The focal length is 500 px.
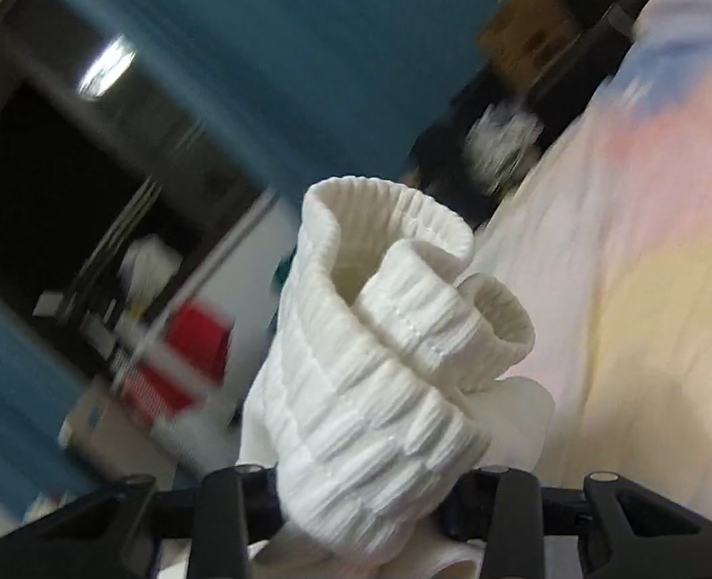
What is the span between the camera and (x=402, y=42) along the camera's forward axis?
1.79 meters

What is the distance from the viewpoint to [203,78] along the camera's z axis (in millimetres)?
1648

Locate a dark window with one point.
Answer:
(40, 177)

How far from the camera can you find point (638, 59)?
0.70 meters

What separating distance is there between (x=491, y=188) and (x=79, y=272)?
1.83 metres

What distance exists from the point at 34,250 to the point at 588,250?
2327 mm

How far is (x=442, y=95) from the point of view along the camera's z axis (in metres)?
1.86

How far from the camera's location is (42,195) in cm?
196.7

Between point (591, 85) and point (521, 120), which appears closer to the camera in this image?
point (591, 85)

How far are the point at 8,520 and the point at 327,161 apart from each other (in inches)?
89.03

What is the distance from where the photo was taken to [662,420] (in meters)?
0.33

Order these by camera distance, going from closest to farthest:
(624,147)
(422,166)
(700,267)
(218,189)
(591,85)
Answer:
(700,267) → (624,147) → (591,85) → (422,166) → (218,189)

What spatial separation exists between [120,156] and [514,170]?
1.53 m

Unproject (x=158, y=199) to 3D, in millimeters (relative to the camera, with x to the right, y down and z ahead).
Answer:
(-854, -401, 2066)

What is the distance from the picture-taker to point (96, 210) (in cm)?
202.7

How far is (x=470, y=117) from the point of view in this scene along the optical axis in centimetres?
165.7

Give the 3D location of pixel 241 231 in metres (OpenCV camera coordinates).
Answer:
(-0.436, -0.227, 1.914)
